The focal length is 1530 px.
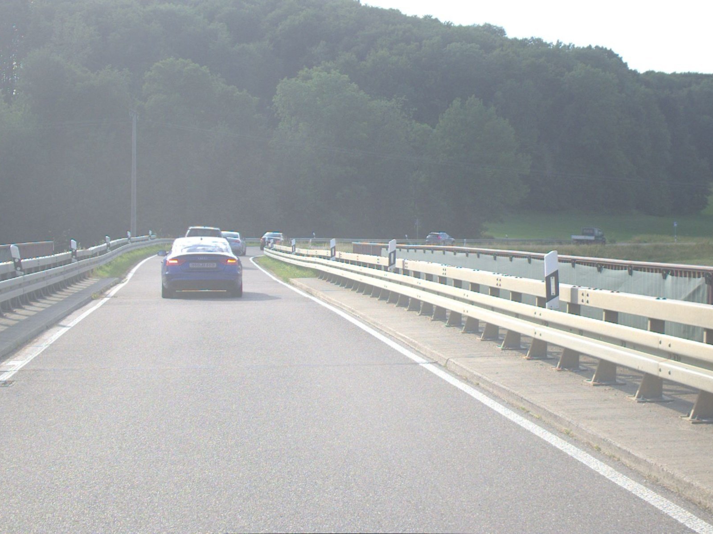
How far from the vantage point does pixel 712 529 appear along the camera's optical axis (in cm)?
734

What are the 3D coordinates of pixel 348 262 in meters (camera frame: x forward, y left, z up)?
(38.41, 0.21, 0.11)

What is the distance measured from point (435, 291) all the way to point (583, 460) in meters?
13.2

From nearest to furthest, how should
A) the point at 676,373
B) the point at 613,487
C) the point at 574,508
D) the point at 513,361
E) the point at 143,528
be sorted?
the point at 143,528 → the point at 574,508 → the point at 613,487 → the point at 676,373 → the point at 513,361

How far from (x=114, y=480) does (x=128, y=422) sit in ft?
8.44

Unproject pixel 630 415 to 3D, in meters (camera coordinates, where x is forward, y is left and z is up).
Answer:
(10.76, -1.92, -1.04)

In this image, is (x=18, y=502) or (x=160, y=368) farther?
(x=160, y=368)

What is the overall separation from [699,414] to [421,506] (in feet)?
11.4

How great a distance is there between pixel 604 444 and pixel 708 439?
787mm

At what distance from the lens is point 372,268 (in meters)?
31.2

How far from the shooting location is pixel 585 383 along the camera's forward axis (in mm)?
12910

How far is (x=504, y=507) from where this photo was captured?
7.91 meters

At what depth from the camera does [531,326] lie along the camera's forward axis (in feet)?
57.1

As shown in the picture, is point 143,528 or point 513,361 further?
point 513,361

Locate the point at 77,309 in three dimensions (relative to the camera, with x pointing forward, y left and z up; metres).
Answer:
(25.44, 4.66, -0.71)

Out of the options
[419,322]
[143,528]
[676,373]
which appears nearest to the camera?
[143,528]

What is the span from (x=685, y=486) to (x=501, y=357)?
6.92 meters

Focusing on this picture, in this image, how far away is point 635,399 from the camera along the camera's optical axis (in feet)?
38.3

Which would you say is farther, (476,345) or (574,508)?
(476,345)

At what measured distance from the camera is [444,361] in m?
16.2

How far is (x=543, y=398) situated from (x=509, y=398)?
1.48ft

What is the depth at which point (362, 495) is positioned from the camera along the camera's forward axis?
823 cm

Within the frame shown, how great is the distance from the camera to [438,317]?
21.4 m
